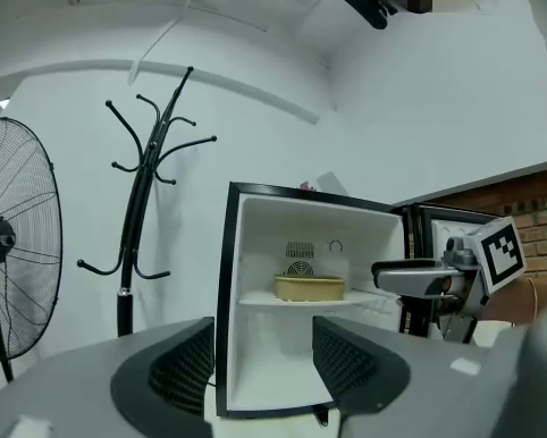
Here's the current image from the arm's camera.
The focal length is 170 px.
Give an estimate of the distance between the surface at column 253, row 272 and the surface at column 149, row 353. 43.9 cm
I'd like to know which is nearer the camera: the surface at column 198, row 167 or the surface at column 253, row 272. the surface at column 253, row 272
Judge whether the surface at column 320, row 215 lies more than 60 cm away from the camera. no
